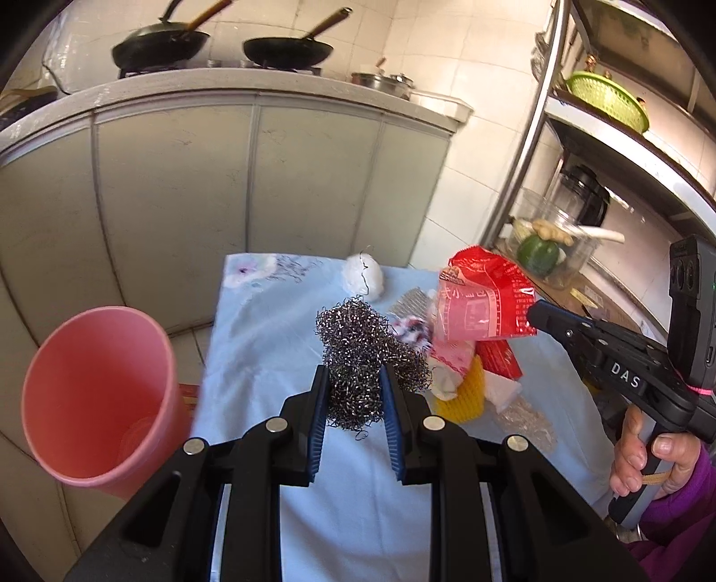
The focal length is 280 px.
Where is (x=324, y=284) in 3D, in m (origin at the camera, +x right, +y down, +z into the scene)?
(-0.043, -0.027, 0.378)

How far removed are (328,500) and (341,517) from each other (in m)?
0.018

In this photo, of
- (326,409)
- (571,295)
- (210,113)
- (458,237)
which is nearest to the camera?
(326,409)

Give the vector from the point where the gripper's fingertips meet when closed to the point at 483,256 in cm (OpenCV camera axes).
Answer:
(9.8, -7.2, 6.3)

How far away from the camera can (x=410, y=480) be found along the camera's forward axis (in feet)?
0.213

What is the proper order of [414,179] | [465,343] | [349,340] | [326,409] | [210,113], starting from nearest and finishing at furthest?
[326,409] → [349,340] → [465,343] → [210,113] → [414,179]

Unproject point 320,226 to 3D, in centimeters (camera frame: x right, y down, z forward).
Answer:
(-11.4, -25.1, 86.2)

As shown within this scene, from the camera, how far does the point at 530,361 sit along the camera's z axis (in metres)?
0.360

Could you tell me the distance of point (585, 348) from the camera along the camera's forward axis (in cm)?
12.8

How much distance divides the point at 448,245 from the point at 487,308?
98.5 centimetres

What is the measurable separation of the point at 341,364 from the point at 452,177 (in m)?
1.091

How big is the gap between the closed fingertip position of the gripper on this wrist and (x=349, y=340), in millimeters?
19

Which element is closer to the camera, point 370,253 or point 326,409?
point 326,409

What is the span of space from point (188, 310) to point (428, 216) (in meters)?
1.015

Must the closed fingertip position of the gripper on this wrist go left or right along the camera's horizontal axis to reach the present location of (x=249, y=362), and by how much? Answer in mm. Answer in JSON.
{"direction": "left", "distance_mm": 106}

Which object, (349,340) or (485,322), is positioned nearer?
(349,340)

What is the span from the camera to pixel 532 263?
49.7 centimetres

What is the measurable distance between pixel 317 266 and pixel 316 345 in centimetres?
13.8

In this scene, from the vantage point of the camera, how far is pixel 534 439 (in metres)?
0.229

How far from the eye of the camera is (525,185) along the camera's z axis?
0.762m

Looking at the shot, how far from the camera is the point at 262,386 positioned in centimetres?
24.6

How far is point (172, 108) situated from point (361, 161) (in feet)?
1.883

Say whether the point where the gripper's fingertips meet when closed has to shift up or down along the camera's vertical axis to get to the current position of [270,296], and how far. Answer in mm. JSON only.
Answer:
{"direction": "up", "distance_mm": 45}

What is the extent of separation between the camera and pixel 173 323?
726mm

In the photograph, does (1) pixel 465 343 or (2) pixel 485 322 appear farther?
(1) pixel 465 343

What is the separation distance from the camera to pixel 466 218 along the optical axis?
3.308 ft

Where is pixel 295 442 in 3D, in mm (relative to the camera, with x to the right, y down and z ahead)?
(-18, 41, 74)
